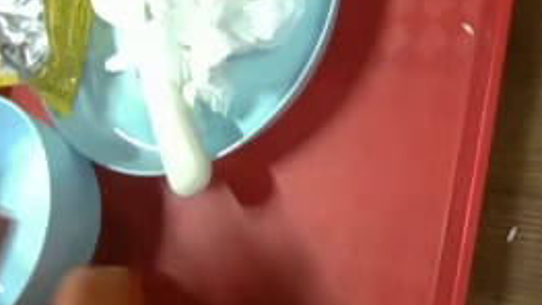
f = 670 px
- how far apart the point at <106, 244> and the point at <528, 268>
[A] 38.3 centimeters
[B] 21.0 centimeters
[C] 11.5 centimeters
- [B]
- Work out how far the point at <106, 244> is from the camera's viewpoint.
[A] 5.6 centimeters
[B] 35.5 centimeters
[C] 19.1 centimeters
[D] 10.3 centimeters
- [B]
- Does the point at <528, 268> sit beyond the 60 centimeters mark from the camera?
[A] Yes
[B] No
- [B]
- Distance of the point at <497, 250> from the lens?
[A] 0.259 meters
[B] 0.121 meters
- [A]
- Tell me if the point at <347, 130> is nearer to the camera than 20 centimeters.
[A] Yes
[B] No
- [B]
